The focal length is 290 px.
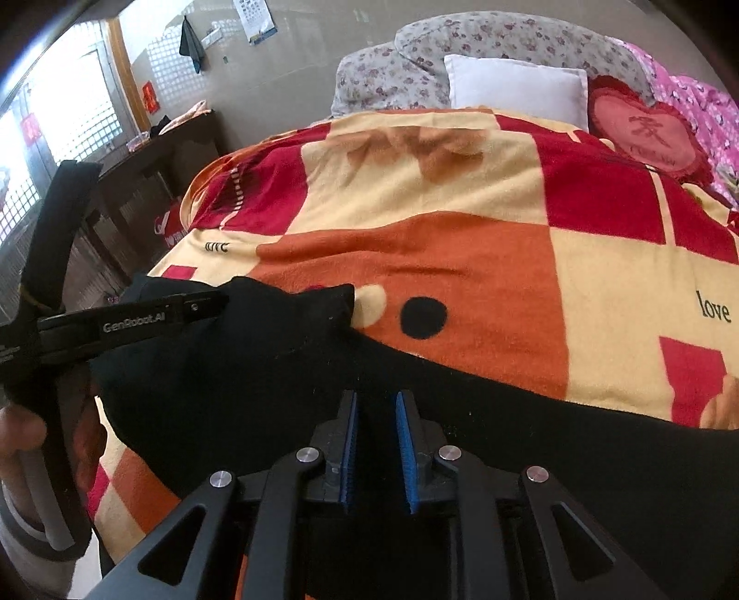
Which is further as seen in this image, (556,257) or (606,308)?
(556,257)

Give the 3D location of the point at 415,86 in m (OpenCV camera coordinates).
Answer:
(0.132, -0.725, 0.619)

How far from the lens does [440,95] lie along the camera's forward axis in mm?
599

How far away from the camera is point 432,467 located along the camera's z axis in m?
0.075

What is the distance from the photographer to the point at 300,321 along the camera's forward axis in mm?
163

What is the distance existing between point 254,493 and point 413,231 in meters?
0.206

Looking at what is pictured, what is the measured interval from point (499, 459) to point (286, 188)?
35.0 cm

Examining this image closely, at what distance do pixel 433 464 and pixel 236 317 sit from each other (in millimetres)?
153

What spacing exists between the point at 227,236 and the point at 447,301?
27.7 cm

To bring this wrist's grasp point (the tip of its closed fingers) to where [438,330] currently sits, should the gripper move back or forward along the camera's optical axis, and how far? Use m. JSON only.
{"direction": "forward", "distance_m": 0.032}

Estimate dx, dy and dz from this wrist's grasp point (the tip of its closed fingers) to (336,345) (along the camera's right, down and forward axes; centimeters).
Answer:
(-1.9, -2.7, 1.9)

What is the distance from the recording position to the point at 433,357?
0.152 metres

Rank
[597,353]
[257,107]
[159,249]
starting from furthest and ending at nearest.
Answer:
[159,249] > [257,107] > [597,353]

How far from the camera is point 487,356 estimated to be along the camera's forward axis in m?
0.144

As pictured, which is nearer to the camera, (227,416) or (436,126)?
(227,416)

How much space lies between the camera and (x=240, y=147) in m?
1.362

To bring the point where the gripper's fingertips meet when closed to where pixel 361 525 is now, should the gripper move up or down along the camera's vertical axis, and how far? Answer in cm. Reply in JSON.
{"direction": "down", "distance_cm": 4.5}

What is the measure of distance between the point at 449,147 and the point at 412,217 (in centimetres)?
8.7

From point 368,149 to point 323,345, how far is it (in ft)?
0.733

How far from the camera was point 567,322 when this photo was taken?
0.145 meters

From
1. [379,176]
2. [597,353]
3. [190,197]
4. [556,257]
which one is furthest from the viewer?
[190,197]

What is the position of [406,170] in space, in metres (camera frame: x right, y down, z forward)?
(0.034, -0.151, 0.244)

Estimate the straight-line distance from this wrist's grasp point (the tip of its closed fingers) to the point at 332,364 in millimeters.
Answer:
30

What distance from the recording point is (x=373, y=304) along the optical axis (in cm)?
18.4

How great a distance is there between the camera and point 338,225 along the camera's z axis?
0.854 feet

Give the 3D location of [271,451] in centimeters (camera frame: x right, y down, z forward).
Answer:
(-4.9, 6.1, 12.4)
